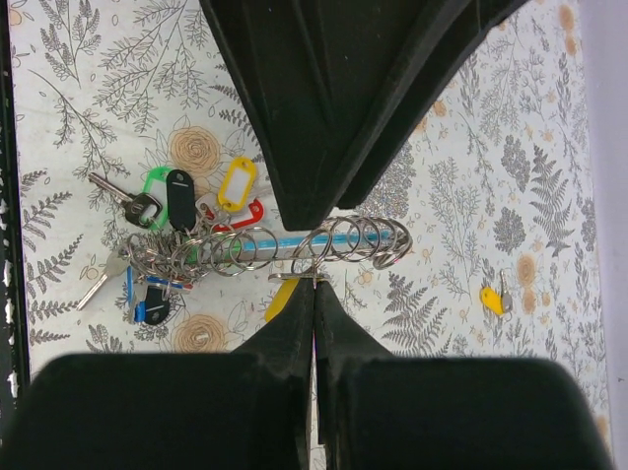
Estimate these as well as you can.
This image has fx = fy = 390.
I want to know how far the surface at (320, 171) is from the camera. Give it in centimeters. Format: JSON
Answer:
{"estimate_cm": 10.8}
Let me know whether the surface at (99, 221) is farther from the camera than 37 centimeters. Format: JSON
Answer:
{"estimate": false}
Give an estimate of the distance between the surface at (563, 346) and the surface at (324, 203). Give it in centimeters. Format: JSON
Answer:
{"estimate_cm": 55.4}
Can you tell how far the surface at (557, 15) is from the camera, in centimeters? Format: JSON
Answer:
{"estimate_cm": 55.0}
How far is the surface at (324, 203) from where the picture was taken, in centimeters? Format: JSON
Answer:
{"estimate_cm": 11.2}
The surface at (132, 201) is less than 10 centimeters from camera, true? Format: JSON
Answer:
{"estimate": false}
